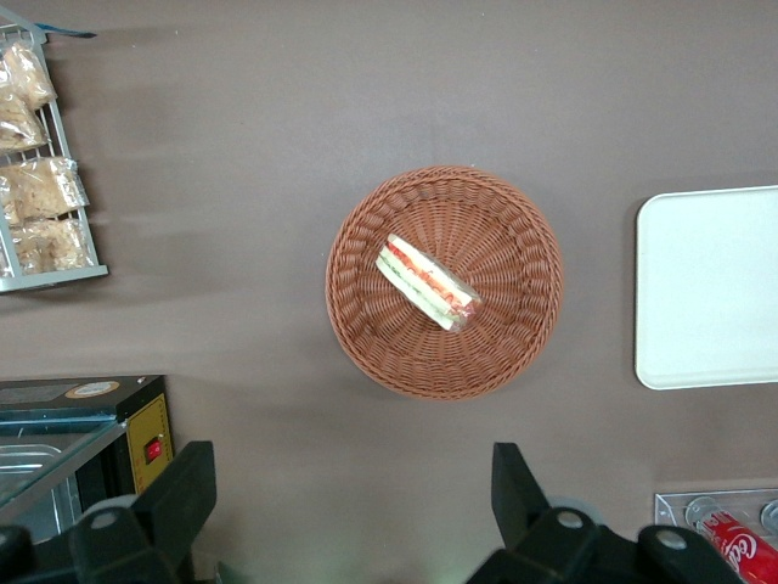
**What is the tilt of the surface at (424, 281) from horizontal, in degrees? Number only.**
41

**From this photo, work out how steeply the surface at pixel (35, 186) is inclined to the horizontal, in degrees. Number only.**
17

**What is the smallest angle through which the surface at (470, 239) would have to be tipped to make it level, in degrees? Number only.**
1

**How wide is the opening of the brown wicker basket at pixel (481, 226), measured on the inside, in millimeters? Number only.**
275

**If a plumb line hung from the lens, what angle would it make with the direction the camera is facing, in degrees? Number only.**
8

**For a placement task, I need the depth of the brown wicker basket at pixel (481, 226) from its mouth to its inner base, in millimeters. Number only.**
45

